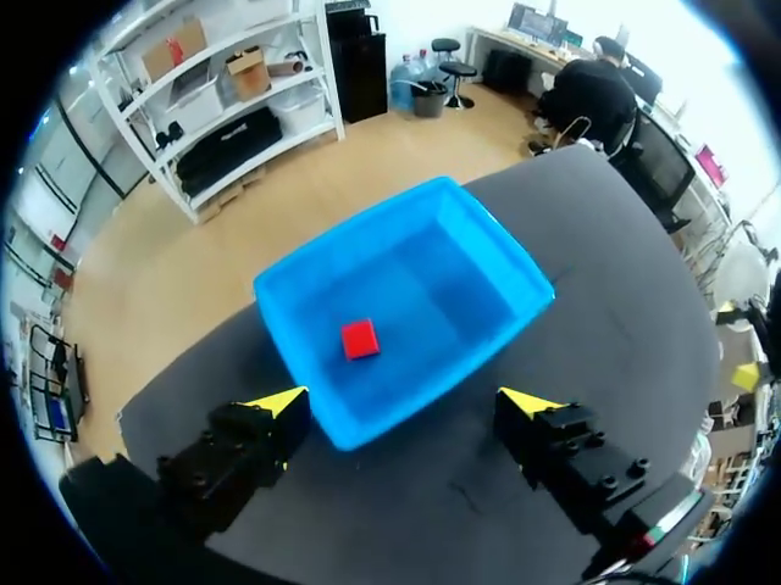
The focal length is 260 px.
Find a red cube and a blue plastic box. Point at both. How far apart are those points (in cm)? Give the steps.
Red cube: pixel (359, 338), depth ≈ 22.5 cm
Blue plastic box: pixel (469, 299), depth ≈ 27.3 cm
Offset in the image plane ≈ 11.6 cm
Depth offset = 27.3 − 22.5 = 4.8 cm
Total distance = √(offset in the image plane² + depth offset²) = √(11.6² + 4.8²) = 12.6 cm
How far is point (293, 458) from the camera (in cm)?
21.5
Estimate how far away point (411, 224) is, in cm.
27.9
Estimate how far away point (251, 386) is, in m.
0.241
